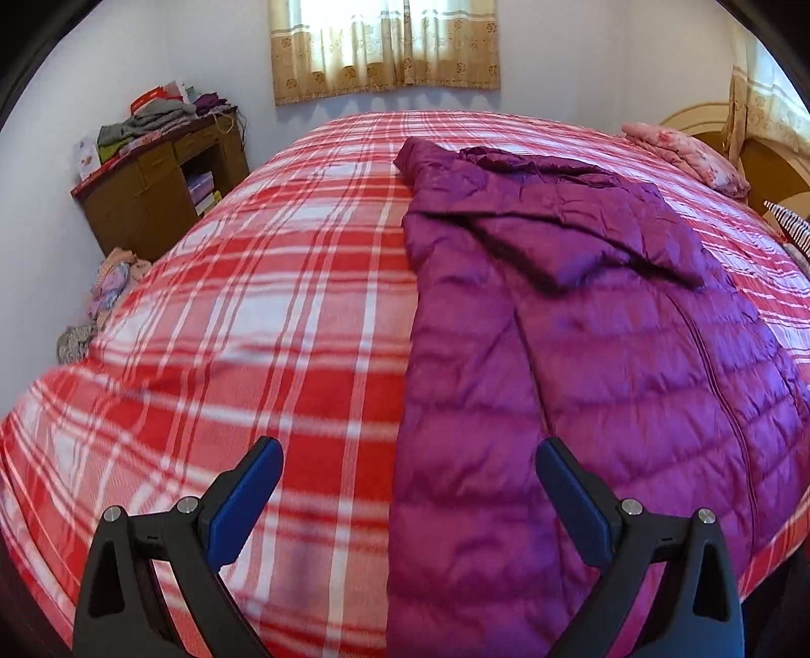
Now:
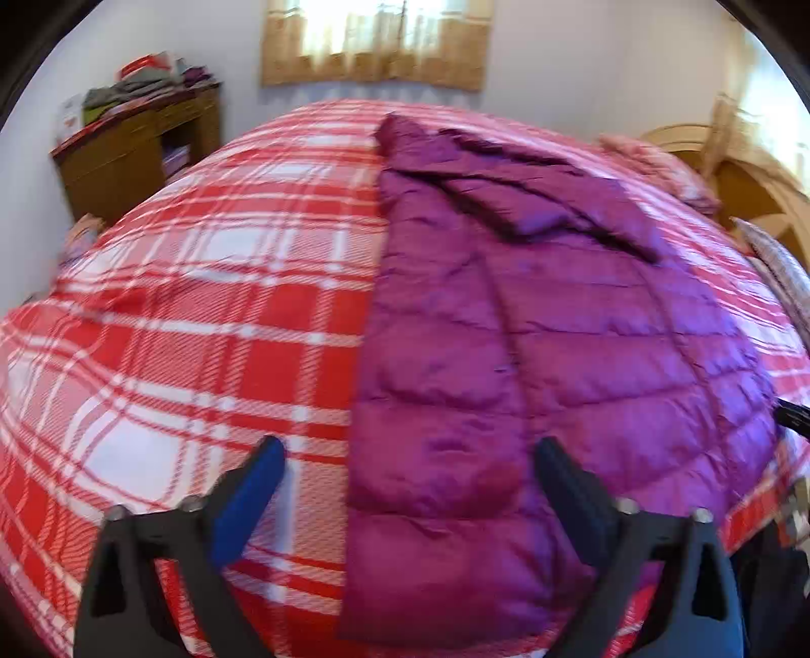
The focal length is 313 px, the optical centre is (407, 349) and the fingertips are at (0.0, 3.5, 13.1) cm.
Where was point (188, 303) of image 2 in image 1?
[224, 387]
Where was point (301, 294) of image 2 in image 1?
[335, 379]
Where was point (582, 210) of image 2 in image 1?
[621, 242]
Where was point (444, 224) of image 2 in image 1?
[476, 280]
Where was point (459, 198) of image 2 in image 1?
[492, 241]
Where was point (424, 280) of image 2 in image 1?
[459, 363]
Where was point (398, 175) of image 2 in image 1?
[426, 219]
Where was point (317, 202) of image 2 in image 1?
[343, 256]
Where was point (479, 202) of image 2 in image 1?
[514, 248]
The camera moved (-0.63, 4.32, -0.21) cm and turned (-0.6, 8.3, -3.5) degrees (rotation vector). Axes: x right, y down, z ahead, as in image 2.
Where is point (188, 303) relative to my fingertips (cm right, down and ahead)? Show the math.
In image 1: (224, 387)
Lens distortion: too large to triangulate
Depth ≈ 15.9 cm
Right of the camera ≈ -13.8 cm
Down from the camera ≈ -2.9 cm
From the fingertips = (right, down, depth) - fingertips = (-13.8, -2.9, 15.9) - (0.0, 3.5, 13.1) = (-13.8, -6.4, 2.8) cm
If I closed now, would that point be between the fingertips? no
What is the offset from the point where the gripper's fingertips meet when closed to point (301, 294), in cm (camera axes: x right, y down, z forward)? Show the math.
In image 1: (335, 379)
Lens distortion: small
Corrected for the turn = (335, 379) rotated by (0.6, -8.3, 3.5) degrees = (284, 371)
Shift in y = 371 - 294 = 77 px
Pixels from centre = 371 - 349 = 22 px
Depth = (focal length * move down - pixels from centre * move ahead) / shift = (313 * 4.32 - 22 * (-0.21)) / 77 = (1352.16 - (-4.62)) / 77 = 1356.78 / 77 = 17.6 cm
Right of the camera ≈ -6.2 cm
Down from the camera ≈ -3.2 cm
From the fingertips = (right, down, depth) - fingertips = (-6.2, -3.2, 17.6) - (0.0, 3.5, 13.1) = (-6.2, -6.7, 4.5) cm
If I closed now, would that point be between the fingertips? no
